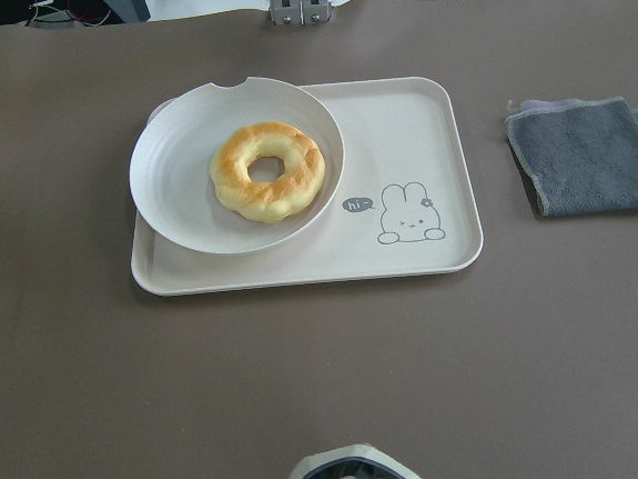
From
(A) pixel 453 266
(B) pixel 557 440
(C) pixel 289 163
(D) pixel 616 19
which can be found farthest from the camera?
(D) pixel 616 19

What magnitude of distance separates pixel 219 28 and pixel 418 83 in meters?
0.243

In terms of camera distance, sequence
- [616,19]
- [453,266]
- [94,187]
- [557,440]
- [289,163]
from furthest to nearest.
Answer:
[616,19] → [94,187] → [289,163] → [453,266] → [557,440]

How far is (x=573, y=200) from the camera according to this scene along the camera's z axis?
0.460 meters

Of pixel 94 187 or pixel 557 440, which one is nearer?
pixel 557 440

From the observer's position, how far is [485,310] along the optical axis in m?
0.428

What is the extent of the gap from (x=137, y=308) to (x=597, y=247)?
40.3 cm

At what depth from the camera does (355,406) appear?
39.7 centimetres

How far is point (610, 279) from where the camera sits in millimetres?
435

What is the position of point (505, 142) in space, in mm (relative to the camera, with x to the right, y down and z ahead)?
(183, -95, 508)

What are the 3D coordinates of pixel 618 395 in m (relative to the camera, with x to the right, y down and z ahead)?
(0.229, 0.119, 0.391)

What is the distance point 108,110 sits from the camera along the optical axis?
21.73 inches

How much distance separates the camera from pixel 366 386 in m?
0.403

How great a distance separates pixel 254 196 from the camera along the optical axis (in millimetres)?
454

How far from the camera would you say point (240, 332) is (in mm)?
429

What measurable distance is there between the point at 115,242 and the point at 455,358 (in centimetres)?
31.6

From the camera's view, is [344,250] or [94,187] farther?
[94,187]

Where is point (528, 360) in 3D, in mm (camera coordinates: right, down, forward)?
(166, 96, 407)

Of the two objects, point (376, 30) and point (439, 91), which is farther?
point (376, 30)

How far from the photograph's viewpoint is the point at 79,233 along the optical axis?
481mm

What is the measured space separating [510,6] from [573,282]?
346 millimetres

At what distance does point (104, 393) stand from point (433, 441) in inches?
10.19

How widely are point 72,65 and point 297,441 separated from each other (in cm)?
48.1
